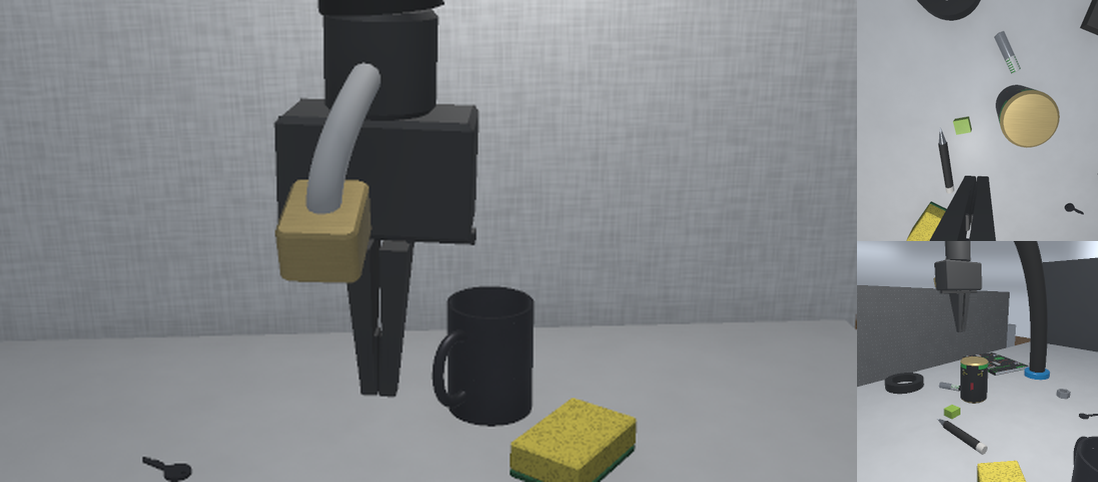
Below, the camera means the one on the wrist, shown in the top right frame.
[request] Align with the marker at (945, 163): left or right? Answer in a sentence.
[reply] With respect to the fingers, the marker at (945, 163) is located on the left.
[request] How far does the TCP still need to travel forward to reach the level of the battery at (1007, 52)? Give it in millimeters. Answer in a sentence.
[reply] The forward offset of the battery at (1007, 52) from the gripper's fingertips along the approach axis is 174 mm.
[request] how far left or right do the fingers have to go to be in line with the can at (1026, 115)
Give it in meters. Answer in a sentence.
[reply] Measured sideways from the fingers, the position of the can at (1026, 115) is 0.052 m to the right.
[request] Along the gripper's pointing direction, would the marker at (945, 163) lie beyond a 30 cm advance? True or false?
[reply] false
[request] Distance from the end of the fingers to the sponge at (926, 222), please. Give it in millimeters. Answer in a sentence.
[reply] The separation between the fingertips and the sponge at (926, 222) measures 302 mm.
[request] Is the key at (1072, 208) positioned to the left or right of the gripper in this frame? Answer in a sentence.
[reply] Horizontally, the key at (1072, 208) is offset from the gripper to the right.
